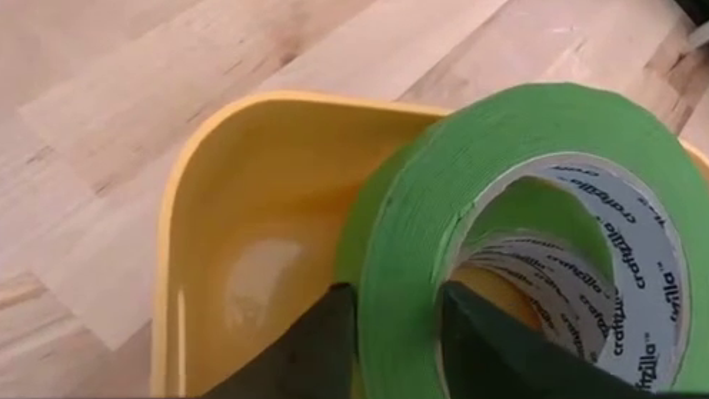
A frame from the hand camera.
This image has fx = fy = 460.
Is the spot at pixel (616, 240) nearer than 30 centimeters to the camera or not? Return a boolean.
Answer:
true
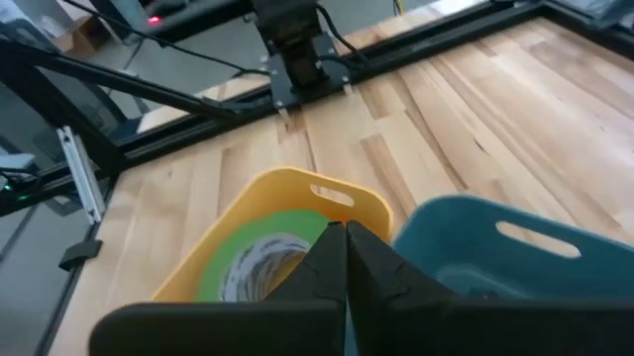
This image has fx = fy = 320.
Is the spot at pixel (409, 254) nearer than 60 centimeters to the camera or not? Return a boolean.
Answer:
true
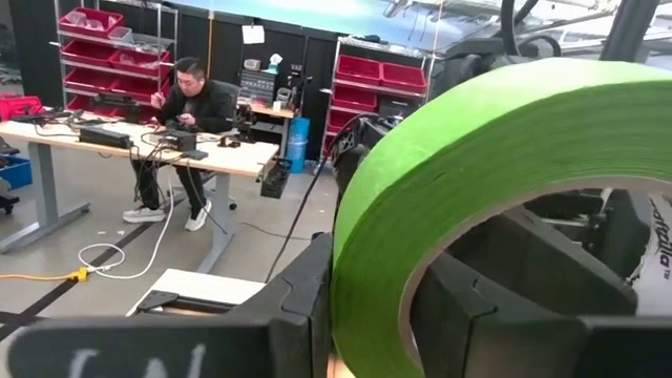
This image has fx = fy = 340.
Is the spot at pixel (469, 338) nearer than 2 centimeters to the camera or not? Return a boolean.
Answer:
false
